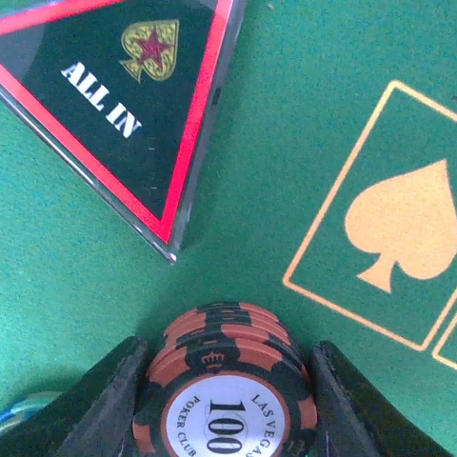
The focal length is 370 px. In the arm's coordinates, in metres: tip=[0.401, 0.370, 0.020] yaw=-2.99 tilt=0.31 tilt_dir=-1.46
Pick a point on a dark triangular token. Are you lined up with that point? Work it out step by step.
Dark triangular token: at (114, 80)
Where the gripper would land: (230, 360)
Gap right in the image ≈ -0.024 m
Gap up in the image ≈ 0.066 m
Image right, in the arm's axes = (cos(yaw), sin(yaw)) = (cos(-2.99), sin(-2.99)) = (-0.989, -0.151)
Image up, in the arm's axes = (-sin(yaw), cos(yaw)) = (0.151, -0.989)
Move = gap right * image right + gap up * image up = -0.024 * (-0.989, -0.151) + 0.066 * (0.151, -0.989) = (0.034, -0.062) m
New position = tip + move = (0.401, 0.370) + (0.034, -0.062) = (0.435, 0.308) m
Distance to move = sqrt(0.034^2 + (-0.062)^2) = 0.071 m
Lined up (within 0.02 m)? 0.071 >= 0.02, so no
